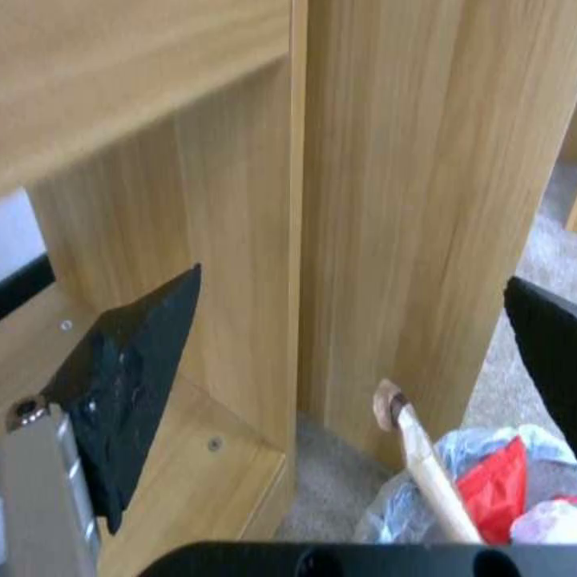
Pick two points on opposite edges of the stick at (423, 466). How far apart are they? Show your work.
Actual size ≈ 1.7 cm
Opposite edges: (409, 474), (437, 459)
Size in pixels = √((437 - 409)² + (474 - 459)²) = 32 px
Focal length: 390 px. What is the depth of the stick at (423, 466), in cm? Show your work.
Depth = focal length × actual size / size in pixels = 390 × 1.7 / 32 = 20.7 cm
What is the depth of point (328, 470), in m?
0.507
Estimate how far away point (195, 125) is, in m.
0.295
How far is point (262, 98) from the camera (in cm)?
25.5
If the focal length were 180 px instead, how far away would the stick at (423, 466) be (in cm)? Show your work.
Depth = focal length × actual size / size in pixels = 180 × 1.7 / 32 = 9.6 cm
